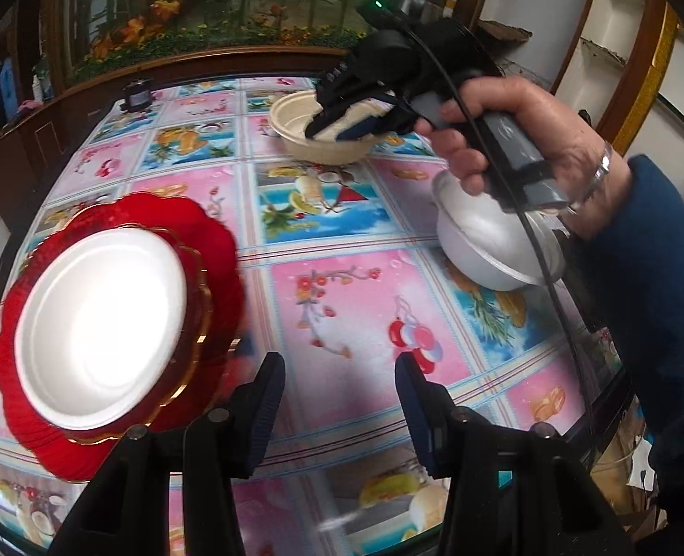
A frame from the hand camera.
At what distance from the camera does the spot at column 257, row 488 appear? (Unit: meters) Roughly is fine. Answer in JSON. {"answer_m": 0.12}
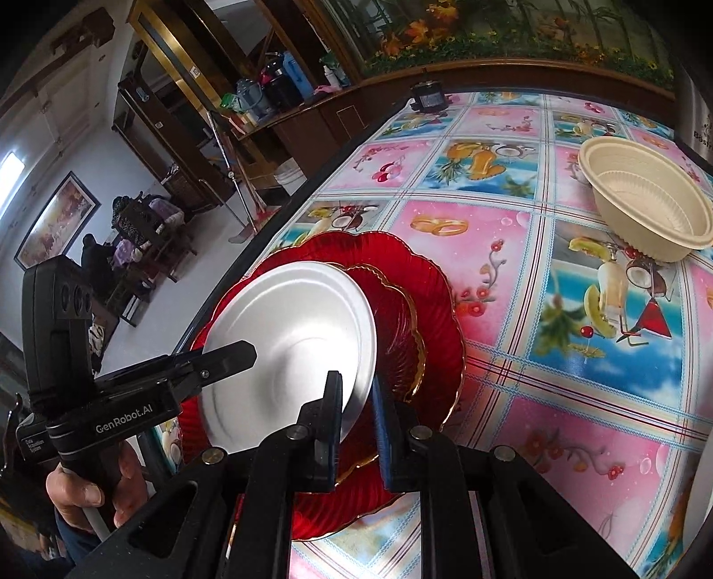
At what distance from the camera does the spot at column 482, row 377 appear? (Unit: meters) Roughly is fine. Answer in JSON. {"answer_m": 0.14}
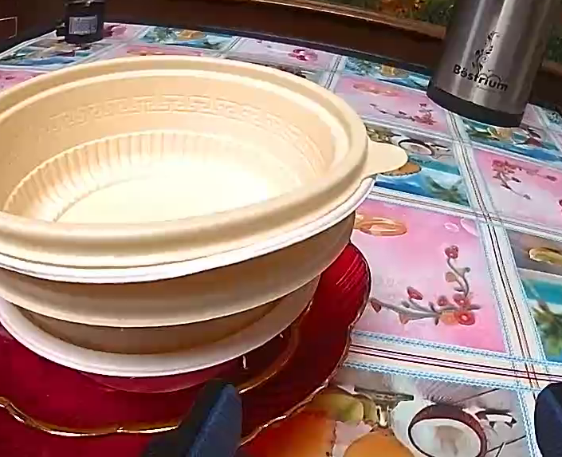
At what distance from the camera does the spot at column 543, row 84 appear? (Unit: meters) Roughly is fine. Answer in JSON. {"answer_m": 1.24}
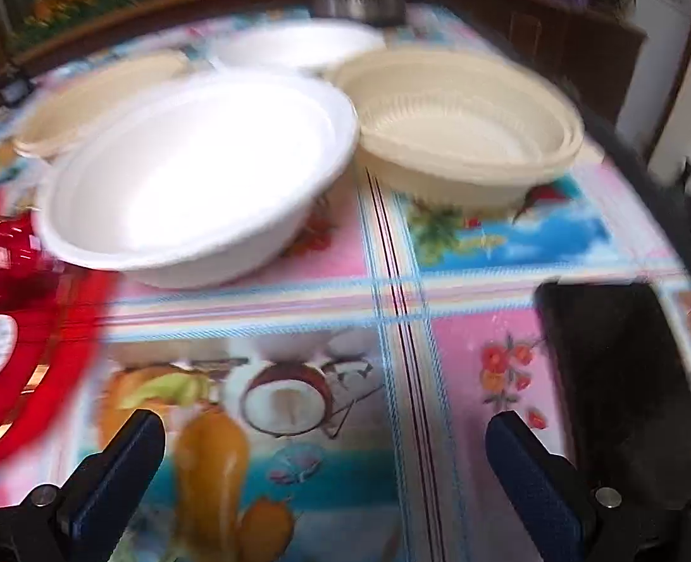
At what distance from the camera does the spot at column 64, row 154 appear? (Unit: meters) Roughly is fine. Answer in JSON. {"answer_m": 0.16}
